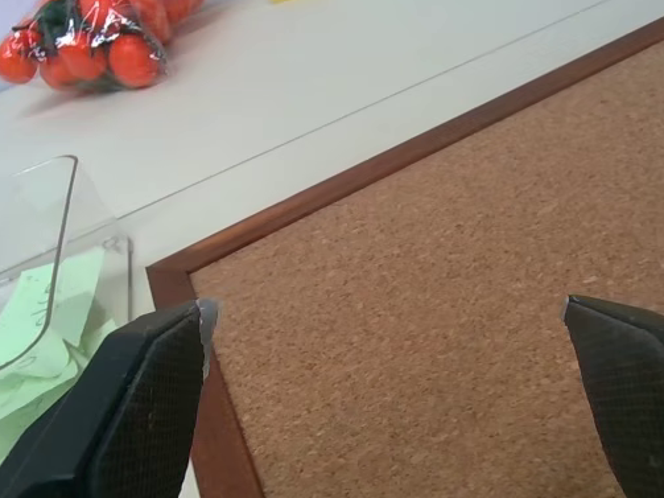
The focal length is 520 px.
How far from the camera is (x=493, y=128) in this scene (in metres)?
0.26

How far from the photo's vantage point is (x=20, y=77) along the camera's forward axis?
473mm

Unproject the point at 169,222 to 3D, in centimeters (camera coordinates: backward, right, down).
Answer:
(-29.9, -9.1, -1.5)

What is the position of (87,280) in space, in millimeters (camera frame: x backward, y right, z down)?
(-242, -112, 15)

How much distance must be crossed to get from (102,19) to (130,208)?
0.22m

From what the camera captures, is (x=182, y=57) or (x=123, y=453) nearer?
(x=123, y=453)

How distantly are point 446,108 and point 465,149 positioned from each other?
69 mm

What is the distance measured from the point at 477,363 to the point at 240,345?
86 millimetres

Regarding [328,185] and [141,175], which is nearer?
[328,185]

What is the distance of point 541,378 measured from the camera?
15.1 cm

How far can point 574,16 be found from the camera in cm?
35.5

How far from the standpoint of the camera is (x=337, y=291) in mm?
202

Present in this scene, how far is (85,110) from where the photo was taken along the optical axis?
477 millimetres

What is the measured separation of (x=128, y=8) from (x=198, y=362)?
44.8 centimetres

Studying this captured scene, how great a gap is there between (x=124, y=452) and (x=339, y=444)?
0.10 meters

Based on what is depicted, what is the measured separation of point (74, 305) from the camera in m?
0.23

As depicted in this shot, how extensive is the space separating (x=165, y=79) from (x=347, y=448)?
1.369 ft

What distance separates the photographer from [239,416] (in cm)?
17.1

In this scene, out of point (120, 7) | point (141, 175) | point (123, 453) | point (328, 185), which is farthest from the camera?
point (120, 7)

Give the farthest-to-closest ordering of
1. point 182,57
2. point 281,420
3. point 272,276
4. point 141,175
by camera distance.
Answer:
1. point 182,57
2. point 141,175
3. point 272,276
4. point 281,420

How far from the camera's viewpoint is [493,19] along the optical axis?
389 mm

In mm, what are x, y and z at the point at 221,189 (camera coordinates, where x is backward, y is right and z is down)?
(-311, -65, -35)

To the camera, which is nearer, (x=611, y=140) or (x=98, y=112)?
(x=611, y=140)
